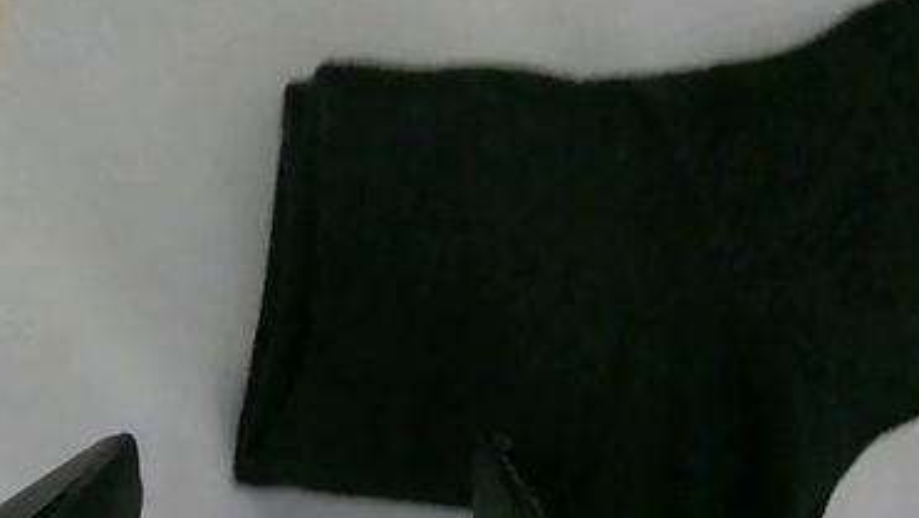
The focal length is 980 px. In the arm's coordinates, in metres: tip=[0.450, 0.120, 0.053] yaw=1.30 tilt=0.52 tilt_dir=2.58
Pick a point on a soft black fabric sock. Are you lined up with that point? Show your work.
Soft black fabric sock: at (689, 283)
Going straight down, the gripper lands at: (283, 383)
Error right in the picture ~ 0.076 m
Error up in the picture ~ 0.016 m
Picture right, in the arm's axes = (cos(yaw), sin(yaw)) = (cos(1.30), sin(1.30)) = (0.267, 0.964)
Picture up, in the arm's axes = (-sin(yaw), cos(yaw)) = (-0.964, 0.267)
Move = error right * picture right + error up * picture up = 0.076 * (0.267, 0.964) + 0.016 * (-0.964, 0.267) = (0.005, 0.078) m
Goal = tip + move = (0.450, 0.120) + (0.005, 0.078) = (0.455, 0.198) m
Length of the move = sqrt(0.005**2 + 0.078**2) = 0.078 m
Lined up (within 0.02 m)? 0.078 >= 0.02, so no
